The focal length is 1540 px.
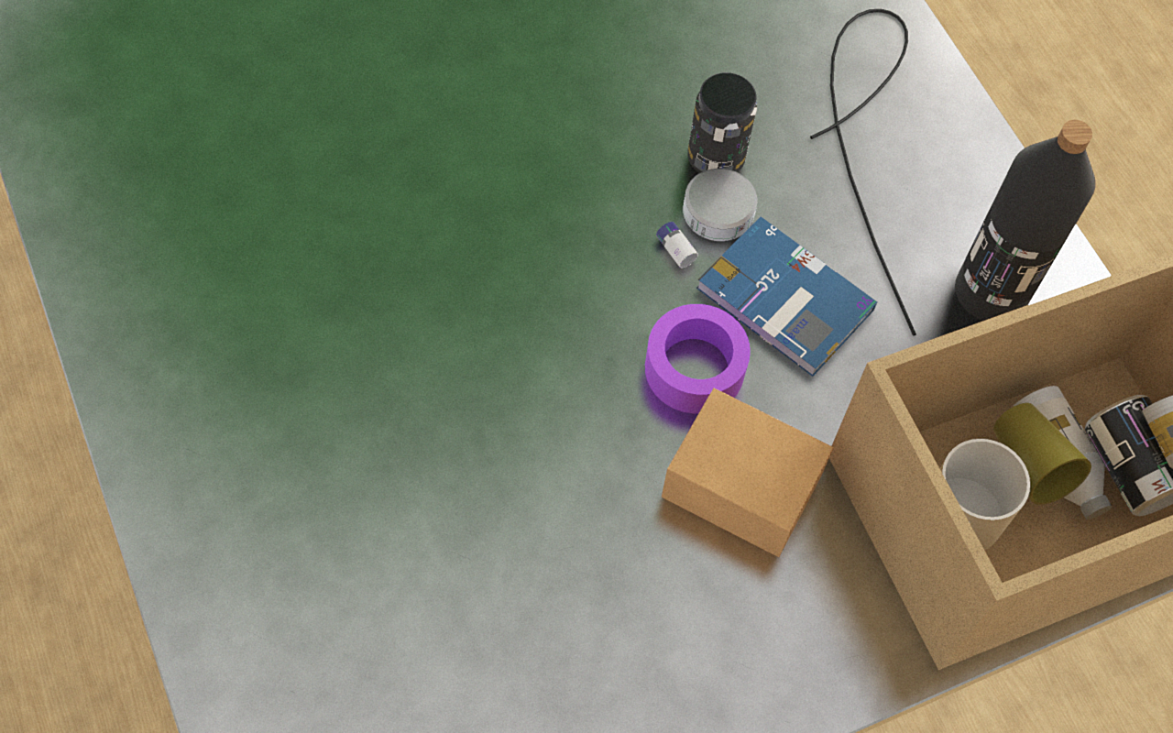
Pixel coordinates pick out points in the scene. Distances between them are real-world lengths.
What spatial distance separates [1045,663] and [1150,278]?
1.156 metres

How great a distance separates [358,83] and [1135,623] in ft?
5.216

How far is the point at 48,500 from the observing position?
2.620 m

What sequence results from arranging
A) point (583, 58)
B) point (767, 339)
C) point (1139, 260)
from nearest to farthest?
point (767, 339) → point (583, 58) → point (1139, 260)

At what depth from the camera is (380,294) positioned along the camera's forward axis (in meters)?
1.770

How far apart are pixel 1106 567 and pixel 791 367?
0.429 m

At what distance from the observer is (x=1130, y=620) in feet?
8.505

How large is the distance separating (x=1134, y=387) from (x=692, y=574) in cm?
55.9

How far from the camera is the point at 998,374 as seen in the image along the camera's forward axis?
1646mm

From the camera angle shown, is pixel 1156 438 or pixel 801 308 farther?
pixel 801 308

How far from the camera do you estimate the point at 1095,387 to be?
1.746 m

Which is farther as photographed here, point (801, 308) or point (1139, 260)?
point (1139, 260)

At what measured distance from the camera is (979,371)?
5.295 ft

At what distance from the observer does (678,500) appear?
1.651 m

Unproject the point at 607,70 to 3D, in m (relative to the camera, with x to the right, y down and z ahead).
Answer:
(0.026, -0.371, 1.930)

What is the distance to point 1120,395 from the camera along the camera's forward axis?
5.715ft

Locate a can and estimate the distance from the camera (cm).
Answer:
[1133,454], 160.0 cm

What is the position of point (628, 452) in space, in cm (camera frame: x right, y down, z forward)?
(4.6, 9.4, 169.1)
